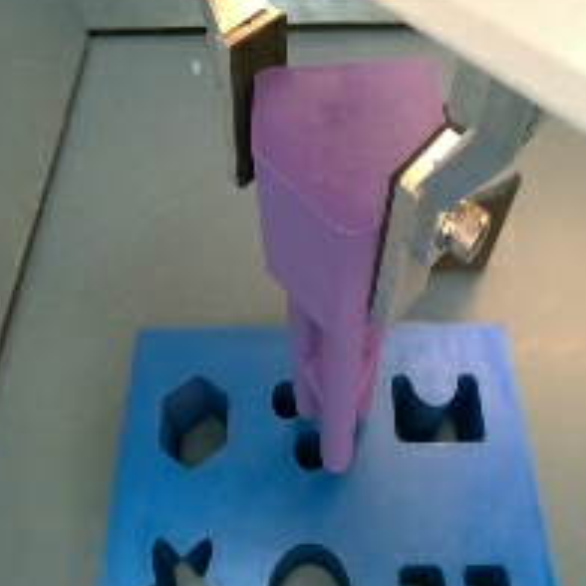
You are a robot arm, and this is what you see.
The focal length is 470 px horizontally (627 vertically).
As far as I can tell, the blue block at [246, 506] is 24.5 centimetres from the camera.
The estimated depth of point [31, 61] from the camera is 41.7 centimetres.
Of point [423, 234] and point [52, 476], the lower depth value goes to point [423, 234].
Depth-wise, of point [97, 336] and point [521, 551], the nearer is point [521, 551].
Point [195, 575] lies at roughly 27.3 centimetres from the camera.
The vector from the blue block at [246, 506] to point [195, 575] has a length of 6.0 centimetres.
